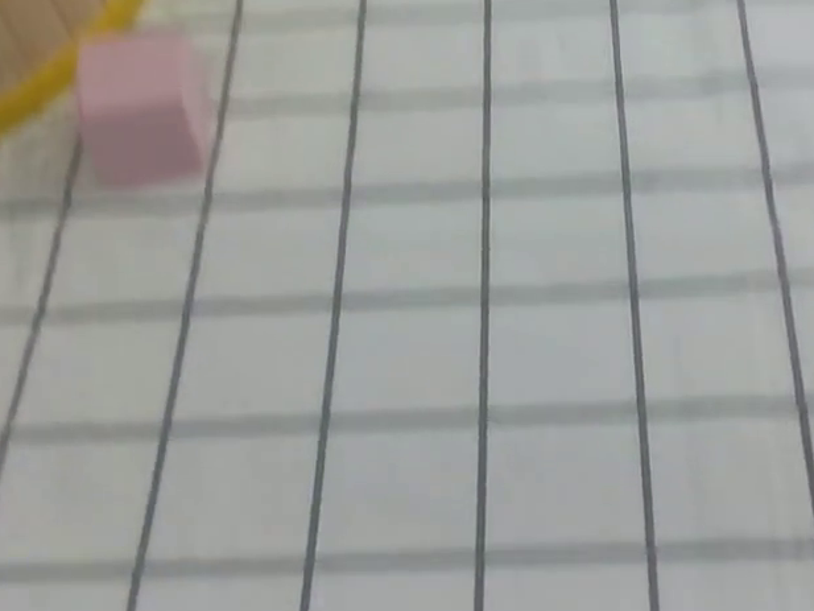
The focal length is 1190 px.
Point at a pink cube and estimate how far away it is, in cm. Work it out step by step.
Position in the image: (144, 106)
Opposite edges: (128, 33), (157, 182)
Apparent span = sqrt((157 - 128)^2 + (182 - 33)^2) = 152 px
True span: about 5.1 cm
Depth = focal length * true span / apparent span = 1190 * 5.1 / 152 = 39.9 cm
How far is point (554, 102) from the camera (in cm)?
42.5
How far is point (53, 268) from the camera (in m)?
0.397
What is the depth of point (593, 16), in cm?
44.7
